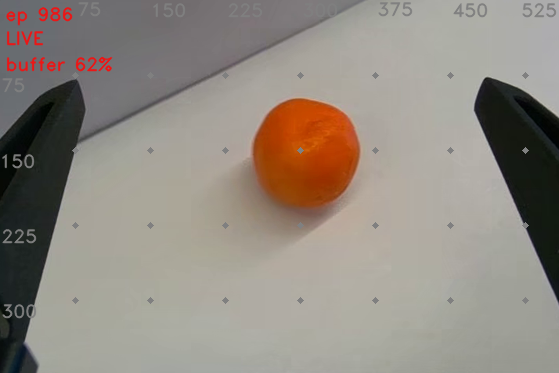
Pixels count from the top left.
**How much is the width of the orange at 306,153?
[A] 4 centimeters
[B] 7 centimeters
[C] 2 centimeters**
B

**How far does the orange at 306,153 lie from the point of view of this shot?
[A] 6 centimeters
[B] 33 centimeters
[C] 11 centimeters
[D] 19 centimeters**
B

